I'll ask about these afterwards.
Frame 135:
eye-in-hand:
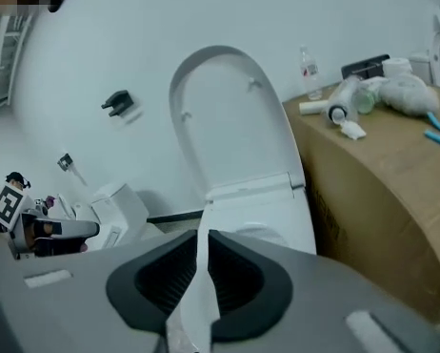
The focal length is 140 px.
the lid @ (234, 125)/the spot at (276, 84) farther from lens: The spot at (276, 84)
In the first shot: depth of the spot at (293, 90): 58 centimetres
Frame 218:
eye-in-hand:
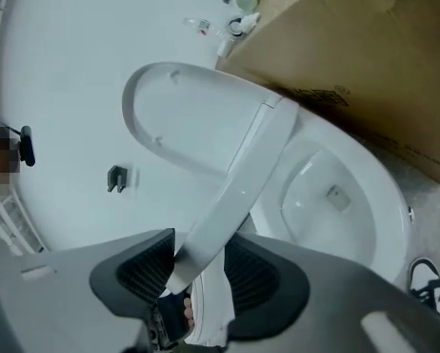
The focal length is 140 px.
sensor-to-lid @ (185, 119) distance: 49 centimetres
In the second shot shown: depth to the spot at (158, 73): 39 centimetres
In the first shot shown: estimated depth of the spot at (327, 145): 30 centimetres
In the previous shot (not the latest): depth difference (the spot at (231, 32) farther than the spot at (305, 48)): 7 centimetres
